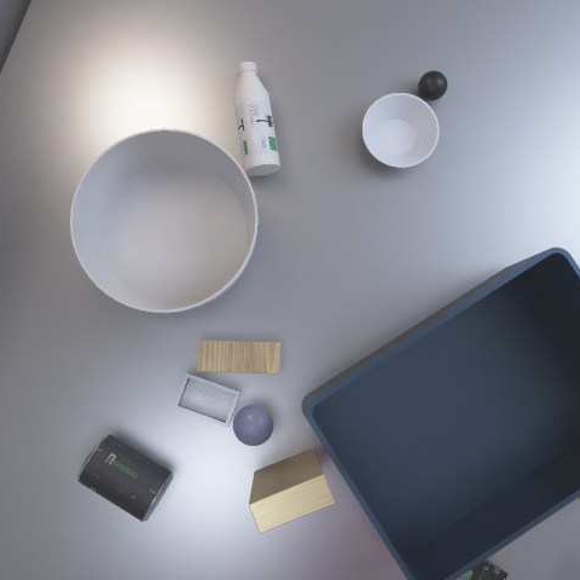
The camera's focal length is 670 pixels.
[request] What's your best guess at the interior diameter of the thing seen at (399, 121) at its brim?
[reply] approx. 10.6 cm
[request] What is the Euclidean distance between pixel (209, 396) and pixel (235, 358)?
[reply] approx. 6.9 cm
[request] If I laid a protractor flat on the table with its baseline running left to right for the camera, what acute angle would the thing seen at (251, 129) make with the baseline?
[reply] approx. 81 degrees
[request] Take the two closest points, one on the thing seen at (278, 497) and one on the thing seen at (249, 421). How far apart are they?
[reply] approx. 3.4 cm
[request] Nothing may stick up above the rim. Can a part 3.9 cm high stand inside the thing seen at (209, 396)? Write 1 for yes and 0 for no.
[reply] 0
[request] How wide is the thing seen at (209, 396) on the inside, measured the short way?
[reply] approx. 4.2 cm
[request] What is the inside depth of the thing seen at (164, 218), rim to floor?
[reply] approx. 9.9 cm
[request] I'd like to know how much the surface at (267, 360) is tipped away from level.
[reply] approx. 0 degrees
